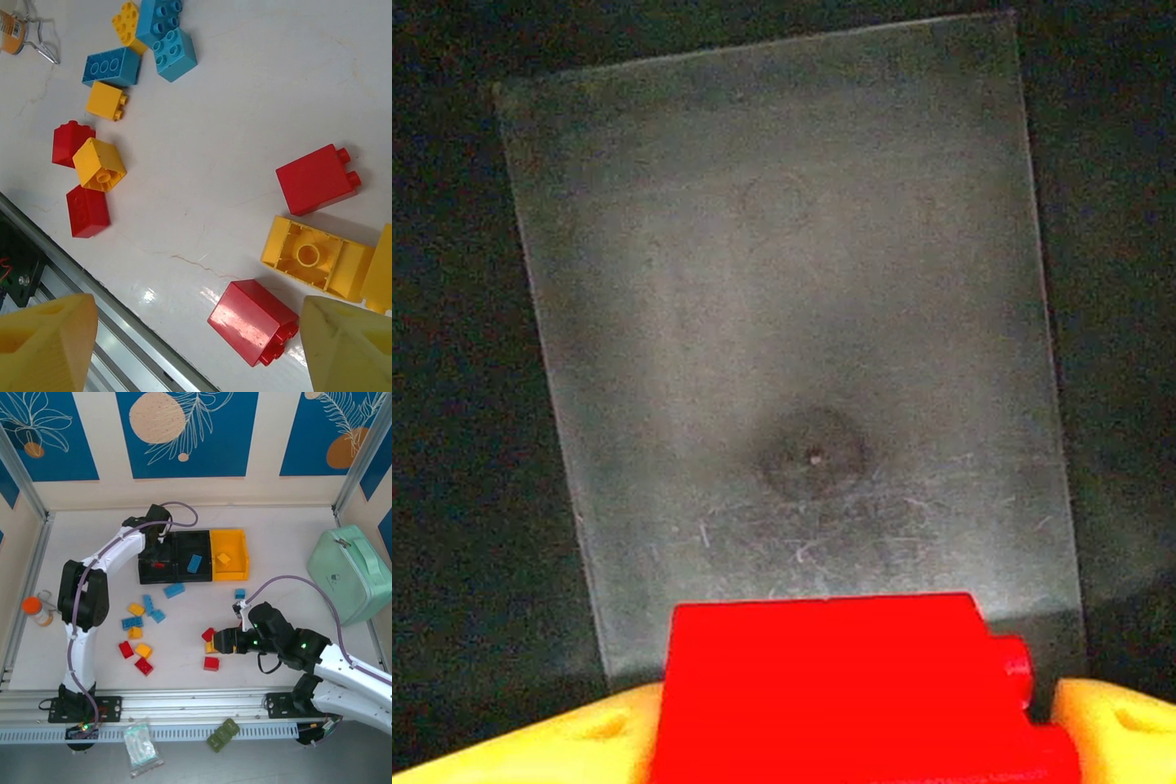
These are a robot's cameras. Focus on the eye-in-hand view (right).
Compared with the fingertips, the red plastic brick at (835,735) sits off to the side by 0.4 cm left.
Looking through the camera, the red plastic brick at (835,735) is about 7.8 cm away.
